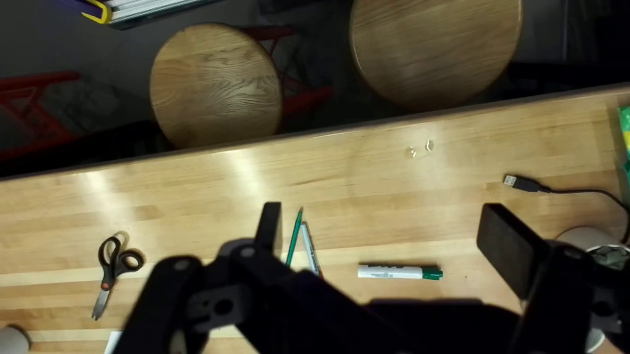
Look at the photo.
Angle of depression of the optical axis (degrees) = 70 deg
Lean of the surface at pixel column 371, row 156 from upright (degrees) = 90 deg
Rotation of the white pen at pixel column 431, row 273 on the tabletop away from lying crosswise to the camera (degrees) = 4 deg
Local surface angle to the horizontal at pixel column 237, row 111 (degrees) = 1 deg
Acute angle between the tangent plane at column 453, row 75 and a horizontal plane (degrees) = 1 deg
